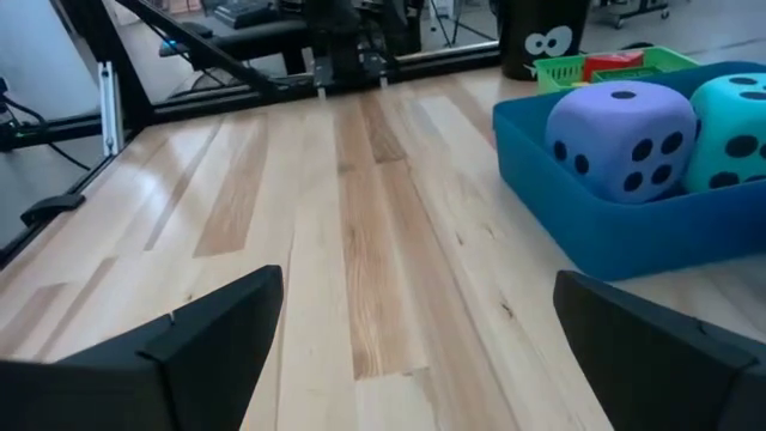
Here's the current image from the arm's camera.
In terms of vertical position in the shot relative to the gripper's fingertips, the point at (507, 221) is further up.
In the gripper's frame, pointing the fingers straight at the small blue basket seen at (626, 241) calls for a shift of 13.5 centimeters to the right and 3.9 centimeters down.
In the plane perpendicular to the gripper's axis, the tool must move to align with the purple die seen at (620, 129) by 15.6 centimeters to the right and 1.8 centimeters up.
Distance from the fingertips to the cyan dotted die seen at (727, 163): 29.5 centimeters.
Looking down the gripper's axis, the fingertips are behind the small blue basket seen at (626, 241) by 11.6 centimeters.
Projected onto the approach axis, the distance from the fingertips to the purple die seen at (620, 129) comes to 18.0 centimeters.
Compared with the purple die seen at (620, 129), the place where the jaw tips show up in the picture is lower.
